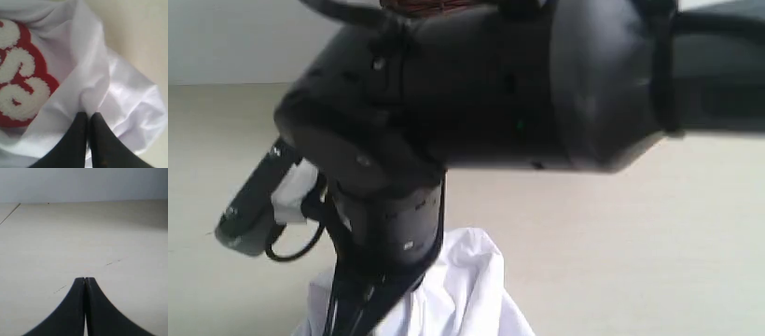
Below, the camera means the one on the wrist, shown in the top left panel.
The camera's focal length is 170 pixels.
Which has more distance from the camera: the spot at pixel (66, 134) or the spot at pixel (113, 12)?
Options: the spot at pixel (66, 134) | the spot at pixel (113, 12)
the spot at pixel (113, 12)
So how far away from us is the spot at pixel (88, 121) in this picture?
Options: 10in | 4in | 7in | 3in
4in
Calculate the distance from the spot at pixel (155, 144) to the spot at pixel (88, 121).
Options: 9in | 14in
9in
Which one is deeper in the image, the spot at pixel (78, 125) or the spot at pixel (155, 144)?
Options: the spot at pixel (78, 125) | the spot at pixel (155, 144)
the spot at pixel (155, 144)
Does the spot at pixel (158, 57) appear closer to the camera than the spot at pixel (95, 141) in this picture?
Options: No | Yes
No
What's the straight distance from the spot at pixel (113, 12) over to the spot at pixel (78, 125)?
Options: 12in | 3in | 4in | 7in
7in
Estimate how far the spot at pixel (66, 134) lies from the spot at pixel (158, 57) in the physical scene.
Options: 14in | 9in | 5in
9in
